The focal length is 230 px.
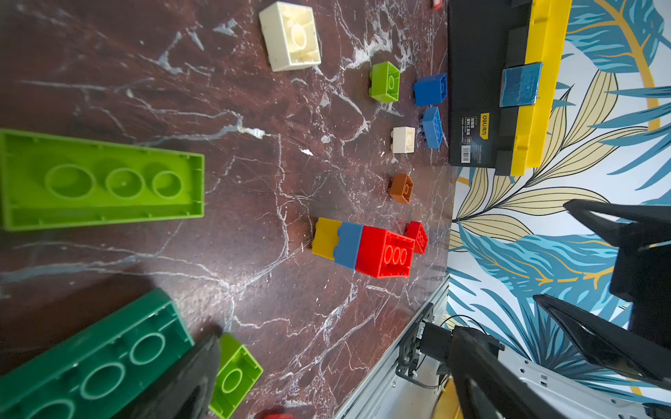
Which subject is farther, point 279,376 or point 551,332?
point 551,332

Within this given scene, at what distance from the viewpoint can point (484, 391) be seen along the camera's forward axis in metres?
0.075

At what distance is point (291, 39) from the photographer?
0.152m

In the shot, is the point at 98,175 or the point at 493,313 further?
the point at 493,313

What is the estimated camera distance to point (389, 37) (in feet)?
0.965

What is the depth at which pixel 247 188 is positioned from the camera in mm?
163

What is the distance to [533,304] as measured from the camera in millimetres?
651

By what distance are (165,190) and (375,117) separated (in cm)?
24.0

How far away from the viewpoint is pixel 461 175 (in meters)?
0.736

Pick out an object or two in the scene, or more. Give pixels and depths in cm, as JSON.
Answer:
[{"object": "light green oblong brick", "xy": [101, 181], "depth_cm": 9.9}]

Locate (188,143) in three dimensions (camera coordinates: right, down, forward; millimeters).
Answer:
(-82, -34, 132)

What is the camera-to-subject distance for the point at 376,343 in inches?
14.61

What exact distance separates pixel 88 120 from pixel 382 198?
28.8cm

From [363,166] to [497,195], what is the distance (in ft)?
1.955

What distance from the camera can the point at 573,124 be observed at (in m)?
0.580

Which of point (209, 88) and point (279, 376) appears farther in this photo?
point (279, 376)

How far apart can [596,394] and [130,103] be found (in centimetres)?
66.4

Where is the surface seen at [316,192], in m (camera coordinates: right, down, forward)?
(-0.017, -0.014, 0.220)
